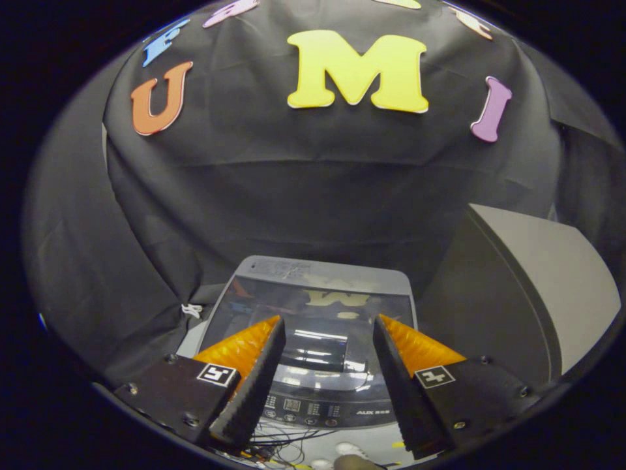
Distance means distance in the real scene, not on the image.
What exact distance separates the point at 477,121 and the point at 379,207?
18.46 inches

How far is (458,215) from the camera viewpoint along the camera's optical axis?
1.963 ft

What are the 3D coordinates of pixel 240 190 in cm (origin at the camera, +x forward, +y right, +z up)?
(62.9, -23.4, 15.9)

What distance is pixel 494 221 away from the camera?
0.646 ft

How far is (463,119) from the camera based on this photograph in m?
0.39

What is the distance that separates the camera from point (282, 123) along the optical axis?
480mm

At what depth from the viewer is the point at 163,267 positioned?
857 millimetres

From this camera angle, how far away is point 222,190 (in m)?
0.63

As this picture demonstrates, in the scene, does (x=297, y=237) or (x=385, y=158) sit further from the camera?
(x=297, y=237)

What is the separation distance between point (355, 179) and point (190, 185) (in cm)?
55.6

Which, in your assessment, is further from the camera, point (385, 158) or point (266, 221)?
point (266, 221)

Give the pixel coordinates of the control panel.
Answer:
(319, 408)

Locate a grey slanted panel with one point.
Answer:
(538,281)

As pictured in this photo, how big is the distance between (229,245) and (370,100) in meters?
0.75

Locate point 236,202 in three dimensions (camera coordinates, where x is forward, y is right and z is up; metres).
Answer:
(0.659, -0.256, 0.122)

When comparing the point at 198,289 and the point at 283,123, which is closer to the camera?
the point at 283,123

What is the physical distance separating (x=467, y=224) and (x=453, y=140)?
1.271ft

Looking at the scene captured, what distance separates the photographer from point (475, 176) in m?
0.50

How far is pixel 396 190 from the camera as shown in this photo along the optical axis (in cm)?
57.8

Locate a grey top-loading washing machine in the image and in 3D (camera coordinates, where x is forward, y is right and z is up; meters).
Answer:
(316, 274), at (0.379, 0.006, -0.083)
